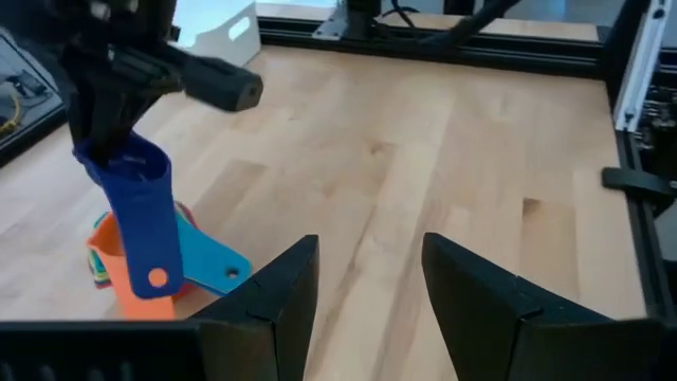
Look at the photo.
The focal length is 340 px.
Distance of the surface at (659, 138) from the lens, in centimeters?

Close to 49.5 cm.

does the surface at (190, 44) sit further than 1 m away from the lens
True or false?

false

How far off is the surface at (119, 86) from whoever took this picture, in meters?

Its depth is about 0.192 m.

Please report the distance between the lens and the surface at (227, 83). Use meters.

Looks like 0.184 m.

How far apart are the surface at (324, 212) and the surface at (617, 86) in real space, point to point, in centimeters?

roughly 41.2 cm

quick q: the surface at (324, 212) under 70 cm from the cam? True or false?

true

